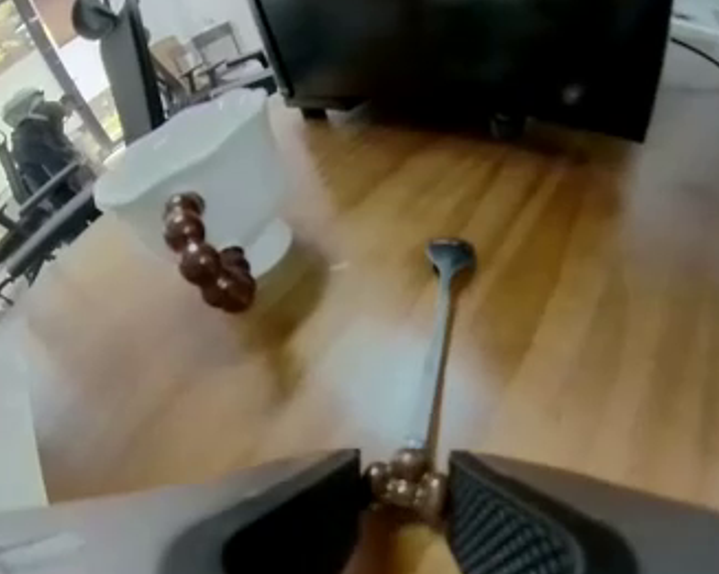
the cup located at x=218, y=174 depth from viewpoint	143 mm.
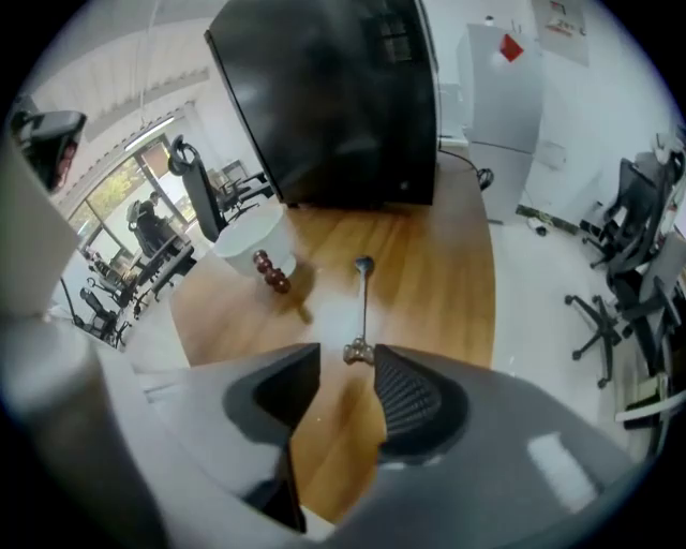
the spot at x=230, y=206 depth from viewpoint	2109 mm.
